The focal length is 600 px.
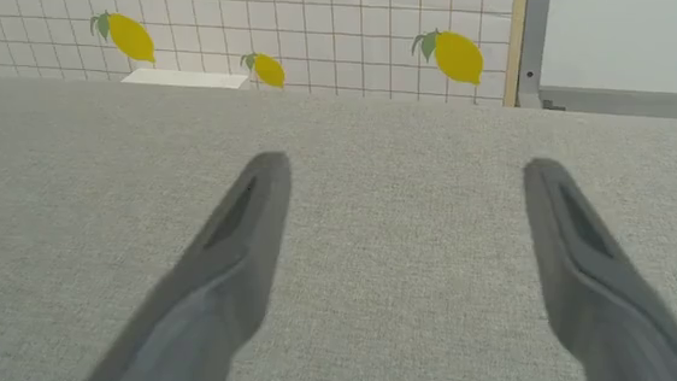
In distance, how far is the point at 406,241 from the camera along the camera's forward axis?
0.327 metres

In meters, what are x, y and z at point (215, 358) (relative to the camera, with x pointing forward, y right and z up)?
(0.076, -0.014, -0.020)

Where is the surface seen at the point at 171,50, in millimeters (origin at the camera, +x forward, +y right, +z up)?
(1061, -294, 250)

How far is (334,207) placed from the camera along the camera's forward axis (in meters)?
0.355

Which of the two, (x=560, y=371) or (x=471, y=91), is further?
(x=471, y=91)

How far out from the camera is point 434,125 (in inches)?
17.25

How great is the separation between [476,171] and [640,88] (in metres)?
0.873

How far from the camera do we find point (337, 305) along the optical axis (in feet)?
0.960

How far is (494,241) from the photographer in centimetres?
32.4

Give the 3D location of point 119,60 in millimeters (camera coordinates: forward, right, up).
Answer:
(1098, -396, 237)

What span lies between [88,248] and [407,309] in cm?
17.5

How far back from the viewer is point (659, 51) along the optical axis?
1.033 meters

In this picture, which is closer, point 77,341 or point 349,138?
point 77,341

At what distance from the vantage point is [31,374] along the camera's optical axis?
274mm

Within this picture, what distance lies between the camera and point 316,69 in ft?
3.330

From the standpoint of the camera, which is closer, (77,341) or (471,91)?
(77,341)

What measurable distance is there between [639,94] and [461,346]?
3.294 feet

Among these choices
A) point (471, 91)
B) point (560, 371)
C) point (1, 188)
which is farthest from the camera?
point (471, 91)

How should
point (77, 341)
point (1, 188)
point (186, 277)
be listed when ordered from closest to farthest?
1. point (186, 277)
2. point (77, 341)
3. point (1, 188)

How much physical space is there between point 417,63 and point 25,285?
2.478ft

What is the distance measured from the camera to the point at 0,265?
12.98 inches

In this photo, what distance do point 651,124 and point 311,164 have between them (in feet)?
0.865

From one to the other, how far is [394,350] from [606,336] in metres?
0.202
